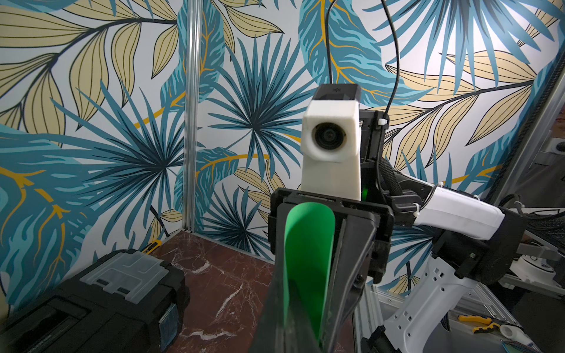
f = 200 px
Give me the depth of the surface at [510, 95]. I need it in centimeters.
Close to 51.7 centimeters.
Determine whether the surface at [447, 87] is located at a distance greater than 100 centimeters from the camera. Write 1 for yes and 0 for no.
0
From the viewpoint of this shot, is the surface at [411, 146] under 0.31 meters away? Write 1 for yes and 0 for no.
0
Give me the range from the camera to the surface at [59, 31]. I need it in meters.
0.391 meters, roughly.
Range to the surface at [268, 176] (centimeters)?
I'd say 75.3 centimeters.
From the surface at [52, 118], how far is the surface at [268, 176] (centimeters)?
They're about 56.0 centimeters apart.
